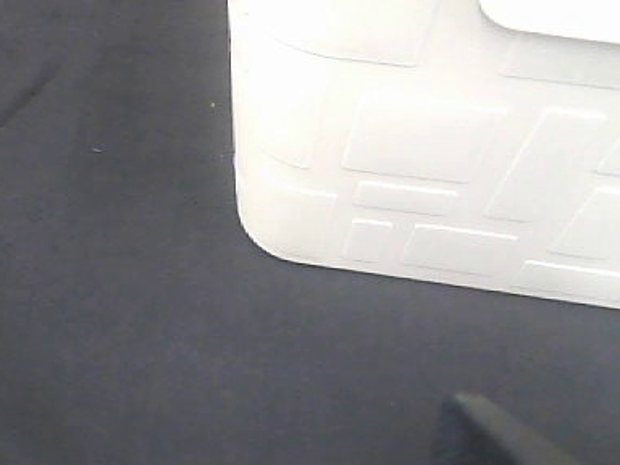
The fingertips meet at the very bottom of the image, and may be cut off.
Do we move right or left to line up with the white bin at (473, 126)?
right
Forward distance along the tool axis, fingertips to the white bin at (473, 126)? Answer in inches. Round it. Digits only.
6
